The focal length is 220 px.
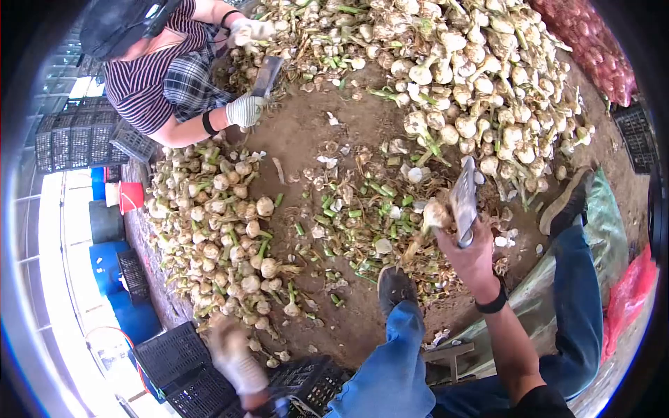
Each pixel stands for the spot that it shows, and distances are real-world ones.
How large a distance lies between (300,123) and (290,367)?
89.9cm

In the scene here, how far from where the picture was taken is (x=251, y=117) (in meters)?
0.504

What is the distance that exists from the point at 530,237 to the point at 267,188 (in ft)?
2.653

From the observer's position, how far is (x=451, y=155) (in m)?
0.477

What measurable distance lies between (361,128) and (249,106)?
310mm

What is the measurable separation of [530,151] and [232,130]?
947 millimetres

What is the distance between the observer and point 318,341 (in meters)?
0.668

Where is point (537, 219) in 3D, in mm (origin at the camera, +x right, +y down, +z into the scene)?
(549, 13, 399)

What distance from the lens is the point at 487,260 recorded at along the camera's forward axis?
0.263 m

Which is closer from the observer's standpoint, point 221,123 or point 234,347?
point 234,347

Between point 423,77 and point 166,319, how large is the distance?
7.110 ft

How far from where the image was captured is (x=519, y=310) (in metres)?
0.439

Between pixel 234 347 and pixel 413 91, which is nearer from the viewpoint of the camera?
pixel 234 347

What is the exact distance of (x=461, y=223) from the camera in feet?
0.796

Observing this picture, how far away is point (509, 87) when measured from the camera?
1.006 ft

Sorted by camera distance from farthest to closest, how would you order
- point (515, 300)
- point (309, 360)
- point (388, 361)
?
point (309, 360) > point (515, 300) > point (388, 361)

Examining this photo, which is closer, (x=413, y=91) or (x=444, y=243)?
(x=444, y=243)

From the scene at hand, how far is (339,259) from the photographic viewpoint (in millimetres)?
585

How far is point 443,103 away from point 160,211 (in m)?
1.019

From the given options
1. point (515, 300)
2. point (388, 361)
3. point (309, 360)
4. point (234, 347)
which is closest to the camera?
point (388, 361)

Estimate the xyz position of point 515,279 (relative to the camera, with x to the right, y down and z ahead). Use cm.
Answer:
(49.5, 18.1, 42.7)

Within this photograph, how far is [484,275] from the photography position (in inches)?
10.35

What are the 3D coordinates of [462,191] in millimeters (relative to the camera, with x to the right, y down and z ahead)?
(133, -25, 203)
